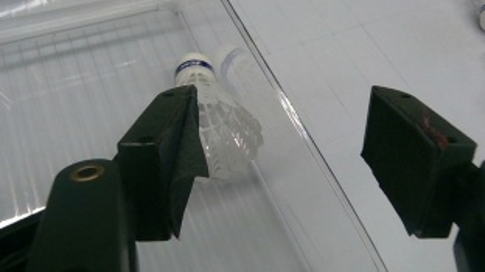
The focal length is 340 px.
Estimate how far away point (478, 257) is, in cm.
7.0
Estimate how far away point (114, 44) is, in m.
0.241
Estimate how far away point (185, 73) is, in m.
0.202
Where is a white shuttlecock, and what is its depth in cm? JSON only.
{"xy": [230, 129], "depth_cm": 18.1}
